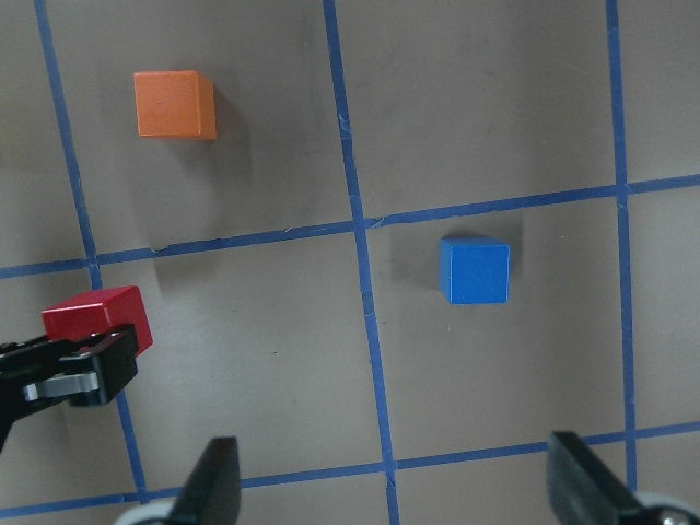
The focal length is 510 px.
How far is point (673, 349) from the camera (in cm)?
47.9
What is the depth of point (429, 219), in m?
0.458
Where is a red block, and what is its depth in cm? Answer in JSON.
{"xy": [101, 311], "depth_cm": 35.8}
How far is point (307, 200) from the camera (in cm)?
45.5
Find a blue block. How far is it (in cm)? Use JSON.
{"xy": [475, 265], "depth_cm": 41.5}
